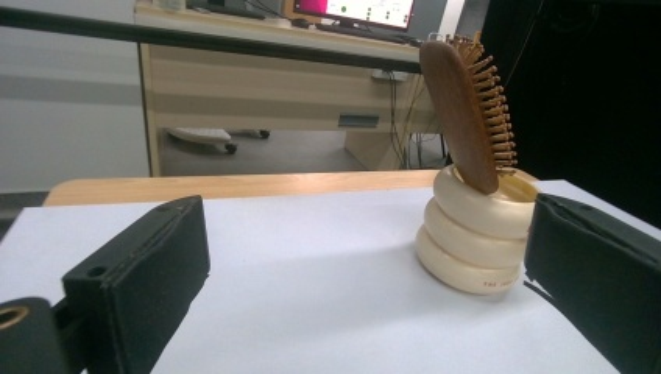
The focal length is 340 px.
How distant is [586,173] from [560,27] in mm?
582

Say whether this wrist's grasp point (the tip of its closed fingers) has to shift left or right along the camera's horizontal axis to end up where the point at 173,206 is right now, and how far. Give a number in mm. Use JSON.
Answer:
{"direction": "left", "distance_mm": 49}

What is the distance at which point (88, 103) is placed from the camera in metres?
1.153

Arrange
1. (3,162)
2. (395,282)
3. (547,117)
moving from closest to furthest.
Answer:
(395,282)
(3,162)
(547,117)

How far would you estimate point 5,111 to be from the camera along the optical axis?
1.079 m

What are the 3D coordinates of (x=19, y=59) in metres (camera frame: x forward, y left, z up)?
(1.031, 0.955, 0.390)

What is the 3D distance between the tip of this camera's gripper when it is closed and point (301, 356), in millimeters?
163

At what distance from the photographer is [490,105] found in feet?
0.796

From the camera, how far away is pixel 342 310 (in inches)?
10.79

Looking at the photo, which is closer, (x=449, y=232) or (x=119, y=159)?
(x=449, y=232)

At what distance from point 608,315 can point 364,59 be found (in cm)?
117.3

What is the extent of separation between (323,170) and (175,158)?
31.16 inches

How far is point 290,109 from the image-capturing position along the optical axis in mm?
1487

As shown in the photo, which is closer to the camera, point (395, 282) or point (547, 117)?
point (395, 282)

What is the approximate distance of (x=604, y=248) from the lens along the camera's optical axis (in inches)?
2.75

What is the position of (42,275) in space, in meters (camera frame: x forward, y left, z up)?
(0.256, 0.220, -0.067)

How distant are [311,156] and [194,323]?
72.93 inches

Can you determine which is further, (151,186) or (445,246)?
(151,186)

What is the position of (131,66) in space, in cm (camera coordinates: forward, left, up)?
(115.3, 68.5, 41.6)

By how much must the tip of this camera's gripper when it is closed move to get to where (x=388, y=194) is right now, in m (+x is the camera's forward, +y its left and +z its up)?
(0.362, -0.071, -0.002)

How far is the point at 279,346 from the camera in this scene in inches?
9.27

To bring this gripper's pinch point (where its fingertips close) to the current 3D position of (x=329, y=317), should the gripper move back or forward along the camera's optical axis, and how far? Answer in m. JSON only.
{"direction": "forward", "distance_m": 0.153}

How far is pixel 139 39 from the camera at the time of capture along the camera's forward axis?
89.0 centimetres

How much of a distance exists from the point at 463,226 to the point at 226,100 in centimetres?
125.9

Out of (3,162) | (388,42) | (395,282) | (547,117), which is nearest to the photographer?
(395,282)

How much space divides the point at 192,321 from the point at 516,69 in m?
1.503

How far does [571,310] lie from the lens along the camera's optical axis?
7.8cm
